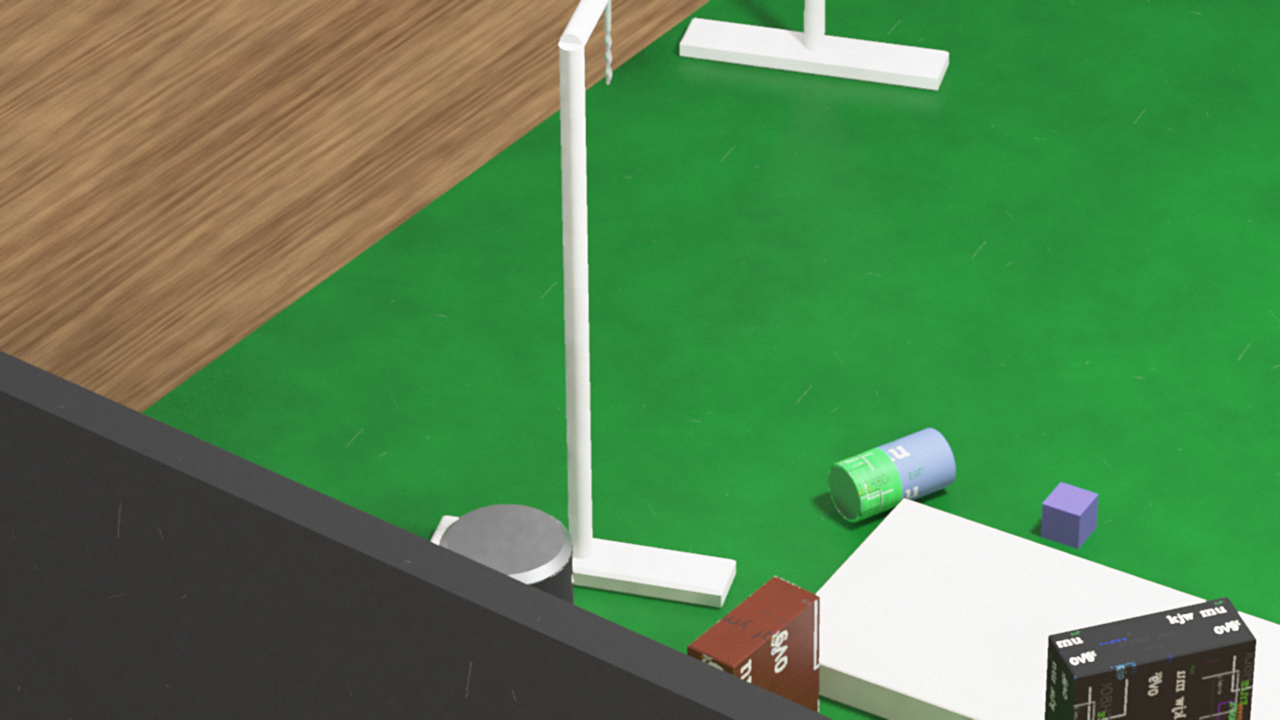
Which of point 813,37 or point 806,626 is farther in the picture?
point 813,37

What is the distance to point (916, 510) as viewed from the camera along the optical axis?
273.0 cm

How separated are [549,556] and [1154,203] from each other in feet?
2.022

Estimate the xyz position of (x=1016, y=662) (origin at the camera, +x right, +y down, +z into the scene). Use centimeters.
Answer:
(19.1, 15.3, 262.3)

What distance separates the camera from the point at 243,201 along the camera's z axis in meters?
4.142

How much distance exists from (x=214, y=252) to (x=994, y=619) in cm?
153.6

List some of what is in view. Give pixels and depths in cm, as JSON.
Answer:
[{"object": "battery", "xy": [891, 475], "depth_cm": 274.5}, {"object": "block", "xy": [1069, 515], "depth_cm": 272.7}]

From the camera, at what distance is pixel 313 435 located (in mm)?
2826

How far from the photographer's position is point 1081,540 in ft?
8.979

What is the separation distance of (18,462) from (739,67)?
119.4 centimetres

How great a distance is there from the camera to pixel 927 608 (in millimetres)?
2660

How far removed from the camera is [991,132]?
307.3cm

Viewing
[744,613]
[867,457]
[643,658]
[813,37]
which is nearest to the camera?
[643,658]

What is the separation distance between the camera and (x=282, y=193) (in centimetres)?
415.1

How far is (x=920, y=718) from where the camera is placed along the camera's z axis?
8.553ft

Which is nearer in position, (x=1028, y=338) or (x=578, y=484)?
(x=578, y=484)

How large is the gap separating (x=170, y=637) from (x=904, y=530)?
2.583 ft

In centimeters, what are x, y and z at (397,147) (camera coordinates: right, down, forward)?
(-19.7, -17.3, 420.6)
